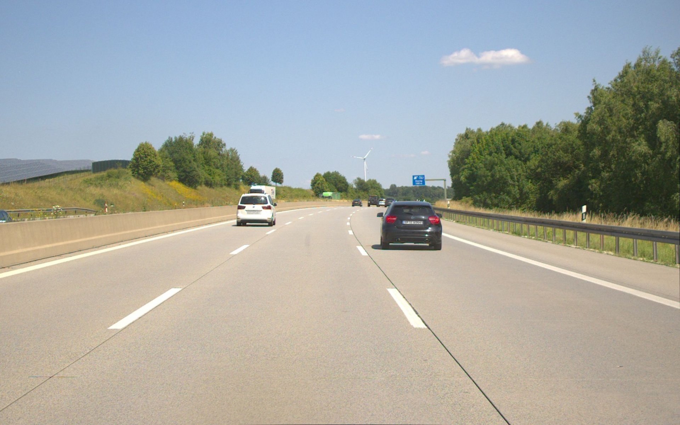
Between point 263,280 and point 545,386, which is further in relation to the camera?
point 263,280

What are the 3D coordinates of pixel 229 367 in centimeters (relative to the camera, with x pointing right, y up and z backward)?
(-95, -138, -1061)

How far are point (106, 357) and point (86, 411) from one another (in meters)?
2.90

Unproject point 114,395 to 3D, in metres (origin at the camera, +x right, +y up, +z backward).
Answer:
(-1.72, -1.43, -9.33)

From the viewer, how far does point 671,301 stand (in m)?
18.1

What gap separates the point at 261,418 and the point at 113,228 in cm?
2914

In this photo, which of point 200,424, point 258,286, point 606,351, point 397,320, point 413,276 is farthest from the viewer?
point 413,276

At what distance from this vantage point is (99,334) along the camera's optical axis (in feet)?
43.1

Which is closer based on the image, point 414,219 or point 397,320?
point 397,320

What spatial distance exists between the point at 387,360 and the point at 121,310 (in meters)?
5.61

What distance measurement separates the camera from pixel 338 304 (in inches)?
664

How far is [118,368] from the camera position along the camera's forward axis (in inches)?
420

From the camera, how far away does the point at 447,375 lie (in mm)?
10338

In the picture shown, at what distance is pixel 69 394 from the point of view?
363 inches

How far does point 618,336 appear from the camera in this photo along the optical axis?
13.3 m

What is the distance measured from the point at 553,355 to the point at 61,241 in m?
20.0

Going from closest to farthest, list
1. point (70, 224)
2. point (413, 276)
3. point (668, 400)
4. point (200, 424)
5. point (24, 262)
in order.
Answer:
1. point (200, 424)
2. point (668, 400)
3. point (413, 276)
4. point (24, 262)
5. point (70, 224)

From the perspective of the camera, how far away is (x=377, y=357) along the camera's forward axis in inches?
453

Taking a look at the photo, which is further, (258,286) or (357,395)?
(258,286)

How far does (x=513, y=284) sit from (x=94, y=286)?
23.4 ft

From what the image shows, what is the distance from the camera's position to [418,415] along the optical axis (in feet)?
27.7

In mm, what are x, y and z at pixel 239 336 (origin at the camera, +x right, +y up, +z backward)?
(-1058, -1367, -13017)

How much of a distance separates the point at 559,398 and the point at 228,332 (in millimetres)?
5133
